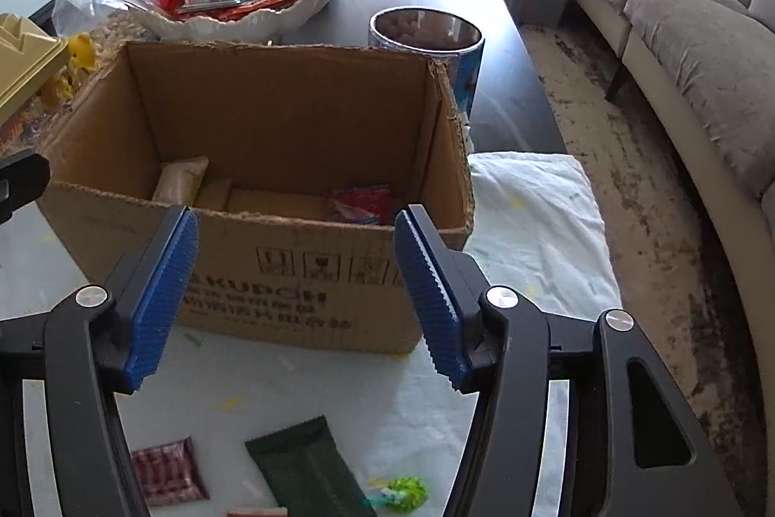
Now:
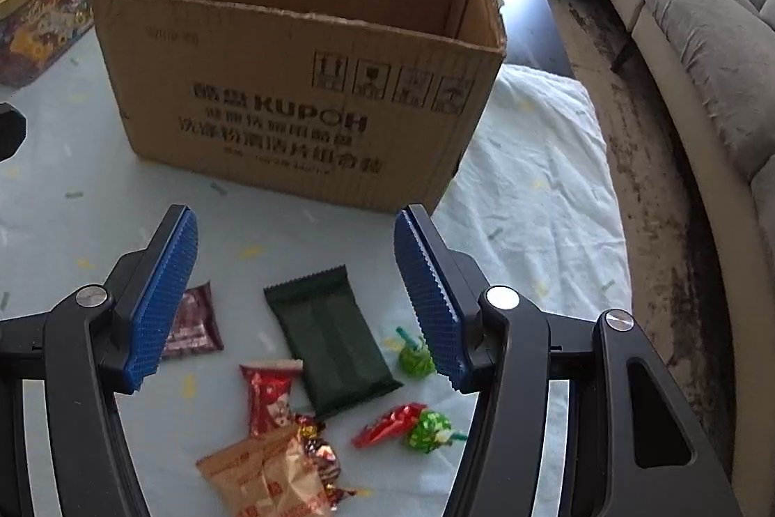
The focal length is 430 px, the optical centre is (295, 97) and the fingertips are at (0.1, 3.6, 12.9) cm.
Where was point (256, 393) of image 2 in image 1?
out of view
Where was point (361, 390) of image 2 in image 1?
out of view
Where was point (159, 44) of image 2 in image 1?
[100, 229]
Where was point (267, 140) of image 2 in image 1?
[229, 307]
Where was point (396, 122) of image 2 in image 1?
[357, 295]
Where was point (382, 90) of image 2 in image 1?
[335, 274]
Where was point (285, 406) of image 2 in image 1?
out of view
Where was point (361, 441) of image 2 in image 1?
out of view
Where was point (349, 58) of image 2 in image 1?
[293, 251]
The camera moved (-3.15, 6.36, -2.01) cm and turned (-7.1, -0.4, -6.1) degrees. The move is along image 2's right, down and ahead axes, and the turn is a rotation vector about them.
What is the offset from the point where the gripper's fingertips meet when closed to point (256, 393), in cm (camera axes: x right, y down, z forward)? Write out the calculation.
Match in image 1: out of view, so can't triangulate
Depth by eye ≈ 18.7 cm
Right of the camera ≈ -2.0 cm
Down from the camera ≈ 15.6 cm
Offset = (right, down, depth) − fingertips = (-2.0, 15.6, 18.7) − (0.1, 3.6, 12.9) = (-2.1, 12.0, 5.8) cm
Would closing now pinch that exact spot? no
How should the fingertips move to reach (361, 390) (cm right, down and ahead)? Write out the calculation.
Match in image 1: out of view, so can't triangulate
Depth by eye ≈ 19.4 cm
Right of the camera ≈ 3.6 cm
Down from the camera ≈ 16.1 cm
Offset = (right, down, depth) − fingertips = (3.6, 16.1, 19.4) − (0.1, 3.6, 12.9) = (3.5, 12.5, 6.5) cm
Would closing now pinch that exact spot? no
